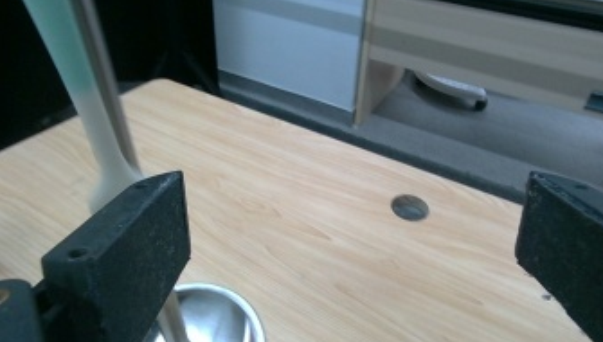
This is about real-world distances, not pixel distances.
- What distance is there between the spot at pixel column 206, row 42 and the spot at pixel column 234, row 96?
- 1.1 ft
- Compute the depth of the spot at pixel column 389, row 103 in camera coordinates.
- 6.3 ft
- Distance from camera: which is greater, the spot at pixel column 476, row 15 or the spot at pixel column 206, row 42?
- the spot at pixel column 206, row 42
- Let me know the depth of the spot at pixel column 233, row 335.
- 1.2 ft
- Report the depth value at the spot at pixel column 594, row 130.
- 5.9 ft
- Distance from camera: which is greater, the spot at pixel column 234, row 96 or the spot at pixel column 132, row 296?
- the spot at pixel column 234, row 96
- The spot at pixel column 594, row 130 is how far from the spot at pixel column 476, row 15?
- 3.4 ft
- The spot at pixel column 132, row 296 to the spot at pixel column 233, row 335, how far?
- 1.1 ft
